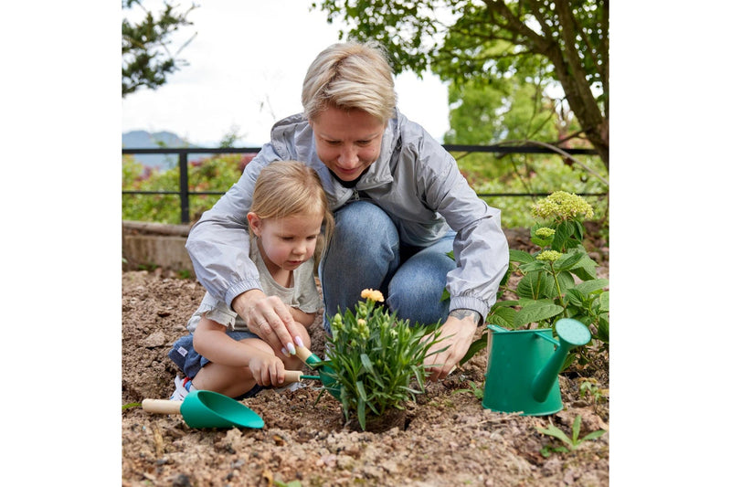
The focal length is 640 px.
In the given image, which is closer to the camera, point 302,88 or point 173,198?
point 302,88

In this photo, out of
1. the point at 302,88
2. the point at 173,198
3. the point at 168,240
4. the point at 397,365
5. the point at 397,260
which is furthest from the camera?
the point at 173,198

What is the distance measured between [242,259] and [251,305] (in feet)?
0.55

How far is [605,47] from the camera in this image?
421 centimetres

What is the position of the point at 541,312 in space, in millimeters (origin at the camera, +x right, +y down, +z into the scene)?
(474, 187, 1721)

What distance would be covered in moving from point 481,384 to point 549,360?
400 mm

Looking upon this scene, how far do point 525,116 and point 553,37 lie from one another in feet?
18.9

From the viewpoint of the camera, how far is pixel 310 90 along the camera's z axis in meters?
1.70

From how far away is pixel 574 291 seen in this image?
178 centimetres

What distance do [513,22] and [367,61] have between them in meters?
2.86

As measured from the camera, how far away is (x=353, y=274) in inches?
81.4

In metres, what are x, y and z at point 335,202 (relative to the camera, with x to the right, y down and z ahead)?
(-0.09, -0.13, 2.01)

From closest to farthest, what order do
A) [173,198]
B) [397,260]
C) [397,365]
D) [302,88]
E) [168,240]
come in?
[397,365]
[302,88]
[397,260]
[168,240]
[173,198]

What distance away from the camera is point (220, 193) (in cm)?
476

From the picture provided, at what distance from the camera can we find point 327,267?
6.92ft

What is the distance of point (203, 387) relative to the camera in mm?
1883

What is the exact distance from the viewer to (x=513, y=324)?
68.7 inches

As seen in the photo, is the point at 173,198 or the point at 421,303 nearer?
the point at 421,303

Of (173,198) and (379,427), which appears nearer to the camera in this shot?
(379,427)

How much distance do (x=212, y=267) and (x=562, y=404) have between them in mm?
956

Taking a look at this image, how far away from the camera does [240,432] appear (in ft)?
4.73

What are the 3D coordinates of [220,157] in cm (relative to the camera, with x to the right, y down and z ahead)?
(-142, -84, 628)

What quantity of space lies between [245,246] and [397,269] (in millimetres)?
555
